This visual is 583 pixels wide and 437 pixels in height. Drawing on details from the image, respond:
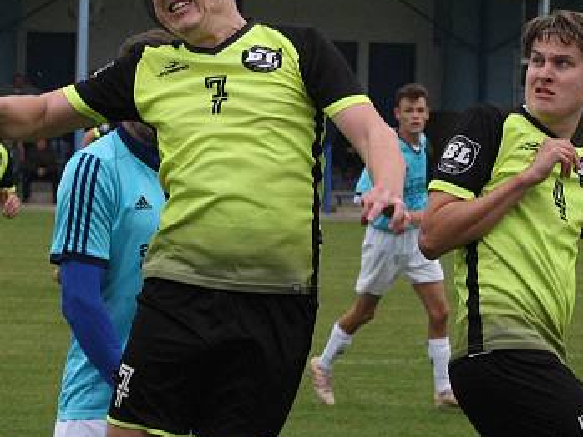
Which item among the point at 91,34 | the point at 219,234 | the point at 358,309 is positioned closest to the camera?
the point at 219,234

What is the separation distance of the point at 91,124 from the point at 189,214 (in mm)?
627

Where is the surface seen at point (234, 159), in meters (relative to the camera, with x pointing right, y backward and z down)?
(-0.16, -5.53, -0.16)

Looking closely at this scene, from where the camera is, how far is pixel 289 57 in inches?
222

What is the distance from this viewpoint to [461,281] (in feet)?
20.7

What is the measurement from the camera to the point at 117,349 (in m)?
6.12

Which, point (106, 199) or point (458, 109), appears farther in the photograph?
point (458, 109)

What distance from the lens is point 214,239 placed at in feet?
18.0

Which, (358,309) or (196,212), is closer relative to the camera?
(196,212)

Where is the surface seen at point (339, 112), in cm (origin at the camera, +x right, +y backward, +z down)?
(13, -553, -29)

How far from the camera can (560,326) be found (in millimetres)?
6276

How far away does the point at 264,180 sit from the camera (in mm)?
5532

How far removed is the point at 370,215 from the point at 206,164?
629 millimetres

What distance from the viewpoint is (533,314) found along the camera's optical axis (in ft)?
20.3

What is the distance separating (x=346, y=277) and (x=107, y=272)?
16.8 metres

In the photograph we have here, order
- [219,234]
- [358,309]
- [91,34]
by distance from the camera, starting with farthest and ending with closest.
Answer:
[91,34] > [358,309] > [219,234]

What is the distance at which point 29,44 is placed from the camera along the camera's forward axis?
41.2 meters

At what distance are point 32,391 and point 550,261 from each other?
7.56 meters

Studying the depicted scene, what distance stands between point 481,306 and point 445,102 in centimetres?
3642

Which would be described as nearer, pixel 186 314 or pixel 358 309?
pixel 186 314

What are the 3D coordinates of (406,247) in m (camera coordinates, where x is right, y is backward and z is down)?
(0.74, -12.97, 0.19)

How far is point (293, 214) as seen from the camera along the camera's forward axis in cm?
556

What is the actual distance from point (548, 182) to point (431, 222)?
15.5 inches
